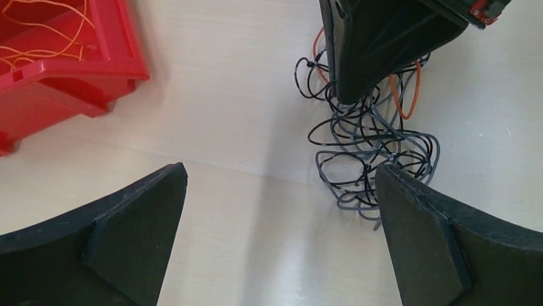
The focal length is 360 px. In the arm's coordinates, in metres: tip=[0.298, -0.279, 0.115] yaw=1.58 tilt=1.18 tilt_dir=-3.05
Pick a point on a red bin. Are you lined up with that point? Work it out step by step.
Red bin: pixel (45, 92)
Going straight down, the gripper lands at: (314, 195)
Gap right in the image ≈ -0.166 m
Gap up in the image ≈ 0.064 m
Image right, in the arm's axes = (cos(yaw), sin(yaw)) = (cos(1.58), sin(1.58)) = (-0.009, 1.000)
Image up, in the arm's axes = (-sin(yaw), cos(yaw)) = (-1.000, -0.009)
Move = gap right * image right + gap up * image up = -0.166 * (-0.009, 1.000) + 0.064 * (-1.000, -0.009) = (-0.063, -0.167) m
Goal = tip + move = (0.298, -0.279) + (-0.063, -0.167) = (0.235, -0.446) m
Distance to move = sqrt((-0.063)^2 + (-0.167)^2) = 0.178 m
Lined up (within 0.02 m)? 0.178 >= 0.02, so no
